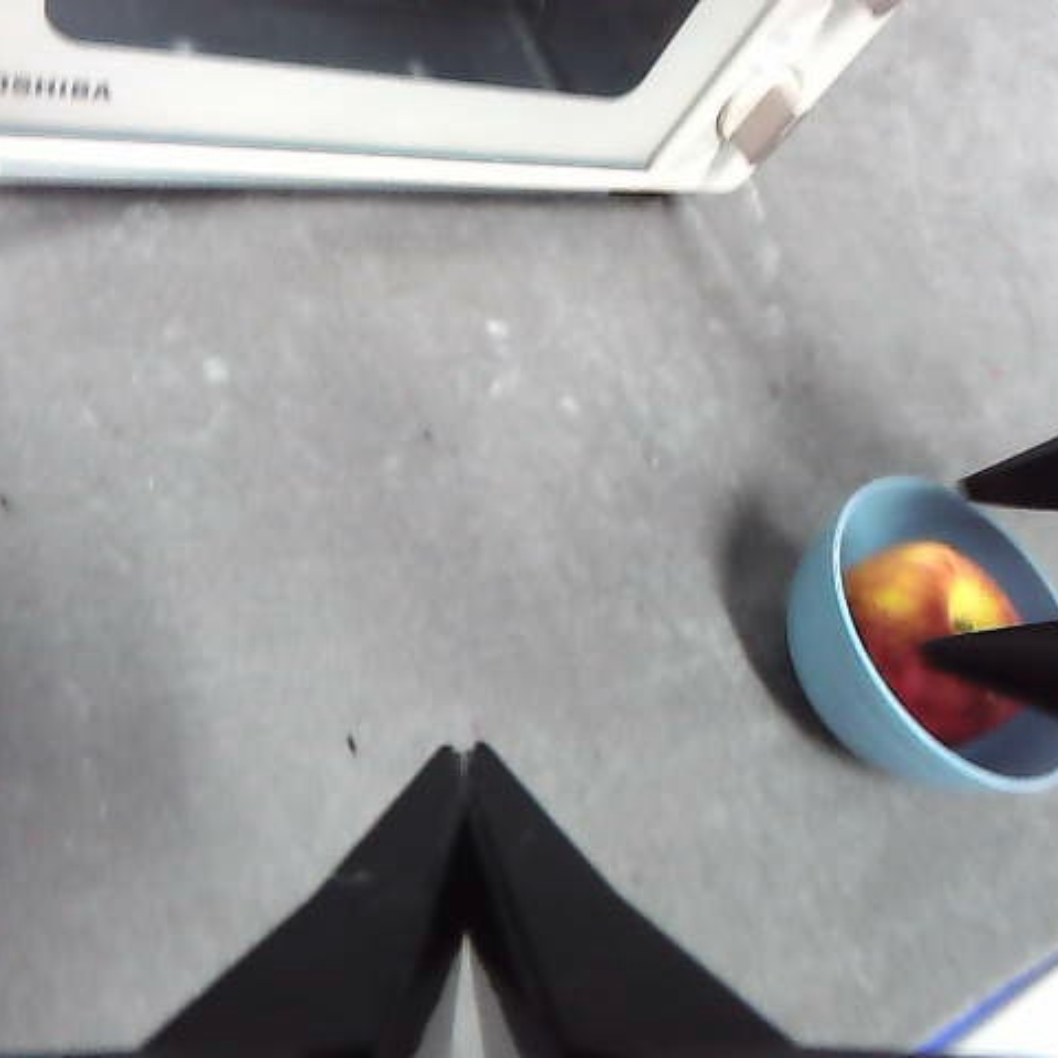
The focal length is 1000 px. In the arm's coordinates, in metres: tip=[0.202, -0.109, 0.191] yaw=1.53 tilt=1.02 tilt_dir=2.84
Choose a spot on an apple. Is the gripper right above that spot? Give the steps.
Apple: at (918, 594)
Spot straight below the gripper: (205, 1013)
Error right in the image ≈ 0.221 m
Error up in the image ≈ 0.137 m
Image right, in the arm's axes = (cos(yaw), sin(yaw)) = (cos(1.53), sin(1.53)) = (0.041, 0.999)
Image up, in the arm's axes = (-sin(yaw), cos(yaw)) = (-0.999, 0.041)
Move = error right × image right + error up × image up = 0.221 × (0.041, 0.999) + 0.137 × (-0.999, 0.041) = (-0.128, 0.226) m
Target = tip + move = (0.202, -0.109) + (-0.128, 0.226) = (0.074, 0.117) m
Distance to move = √((-0.128)² + 0.226²) = 0.260 m
Lined up (within 0.02 m)? 0.260 ≥ 0.02, so no
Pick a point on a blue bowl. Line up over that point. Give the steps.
Blue bowl: at (1034, 750)
Spot straight below the gripper: (205, 1013)
Error right in the image ≈ 0.277 m
Error up in the image ≈ 0.094 m
Image right, in the arm's axes = (cos(yaw), sin(yaw)) = (cos(1.53), sin(1.53)) = (0.041, 0.999)
Image up, in the arm's axes = (-sin(yaw), cos(yaw)) = (-0.999, 0.041)
Move = error right × image right + error up × image up = 0.277 × (0.041, 0.999) + 0.094 × (-0.999, 0.041) = (-0.083, 0.281) m
Target = tip + move = (0.202, -0.109) + (-0.083, 0.281) = (0.119, 0.172) m
Distance to move = √((-0.083)² + 0.281²) = 0.293 m
Lined up to begin with (within 0.02 m)? 0.293 ≥ 0.02, so no
